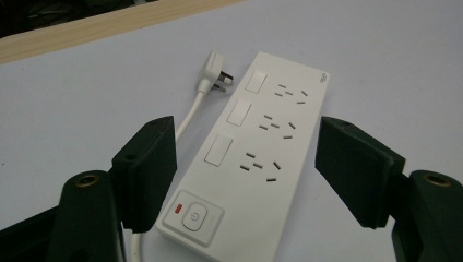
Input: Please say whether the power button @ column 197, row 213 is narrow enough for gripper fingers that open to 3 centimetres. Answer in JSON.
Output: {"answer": true}
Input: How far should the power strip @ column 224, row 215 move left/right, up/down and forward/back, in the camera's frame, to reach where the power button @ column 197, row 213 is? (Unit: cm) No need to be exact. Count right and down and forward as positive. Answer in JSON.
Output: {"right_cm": -2, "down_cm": 0, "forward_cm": 0}
